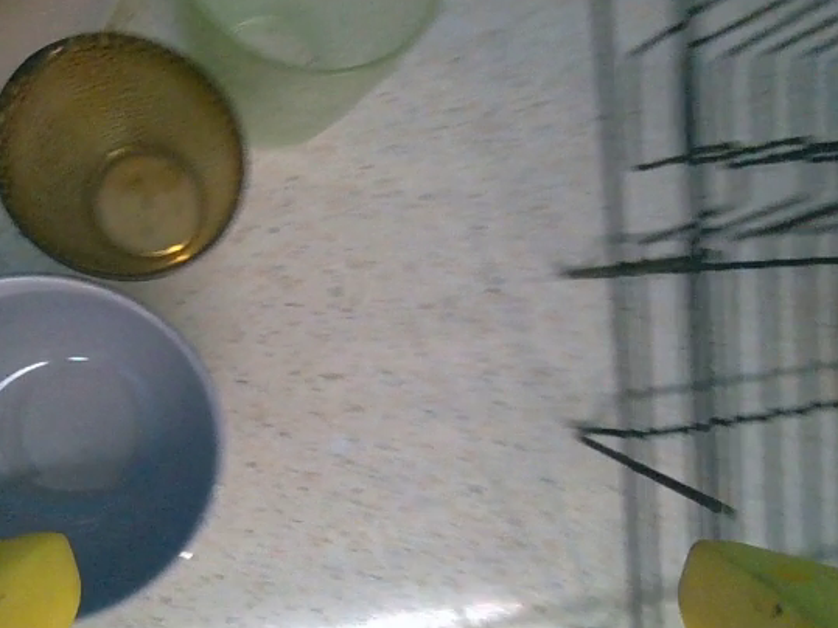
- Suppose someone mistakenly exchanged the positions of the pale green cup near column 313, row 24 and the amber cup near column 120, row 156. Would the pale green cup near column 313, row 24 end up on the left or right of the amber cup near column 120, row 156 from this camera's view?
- left
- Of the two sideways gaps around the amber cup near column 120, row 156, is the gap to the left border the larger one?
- no
